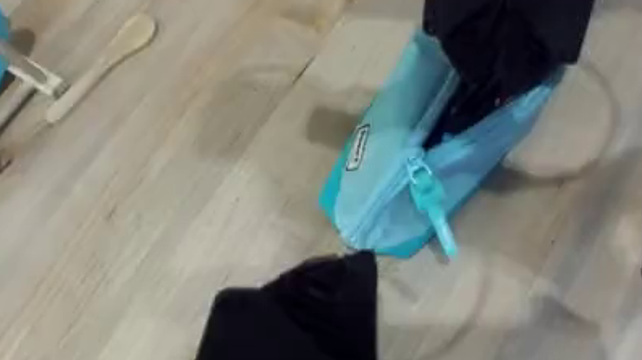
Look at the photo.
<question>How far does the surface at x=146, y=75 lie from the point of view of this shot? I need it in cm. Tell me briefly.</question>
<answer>The surface at x=146, y=75 sits 47.6 cm from the camera.</answer>
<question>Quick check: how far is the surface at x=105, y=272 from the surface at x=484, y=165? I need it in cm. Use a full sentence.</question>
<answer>The distance from the surface at x=105, y=272 to the surface at x=484, y=165 is 27.3 cm.</answer>
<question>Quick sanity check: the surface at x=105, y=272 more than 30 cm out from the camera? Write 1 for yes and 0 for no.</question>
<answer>1</answer>
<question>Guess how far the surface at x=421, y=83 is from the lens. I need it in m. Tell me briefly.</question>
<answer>The depth of the surface at x=421, y=83 is 0.359 m.</answer>
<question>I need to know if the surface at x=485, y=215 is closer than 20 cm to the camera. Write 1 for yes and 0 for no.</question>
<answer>0</answer>
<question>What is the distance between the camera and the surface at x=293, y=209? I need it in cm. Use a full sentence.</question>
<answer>The camera is separated from the surface at x=293, y=209 by 42.7 cm.</answer>
